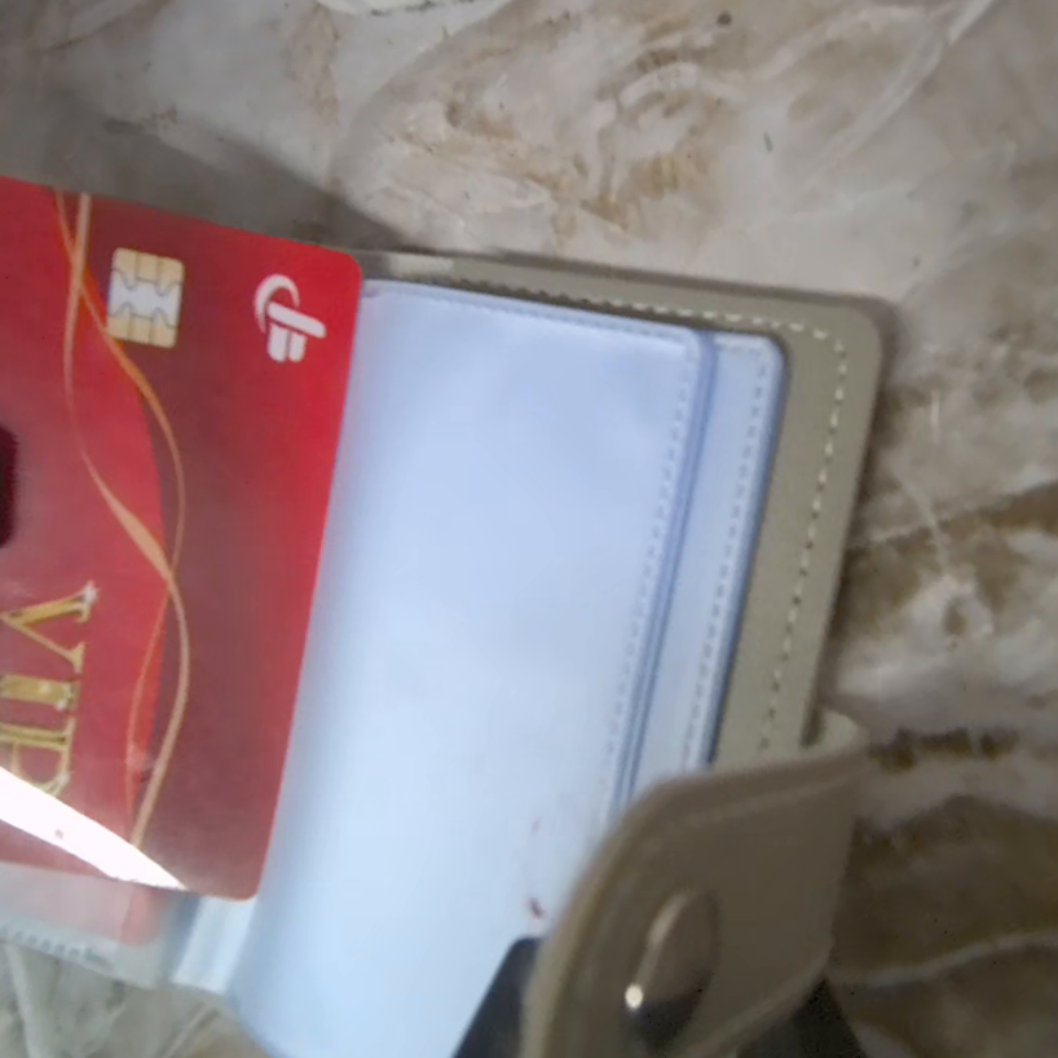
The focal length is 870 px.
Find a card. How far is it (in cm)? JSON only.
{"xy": [126, 340], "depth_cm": 11.3}
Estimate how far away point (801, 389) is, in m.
0.102
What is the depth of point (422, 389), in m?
0.113
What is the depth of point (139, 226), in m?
0.112
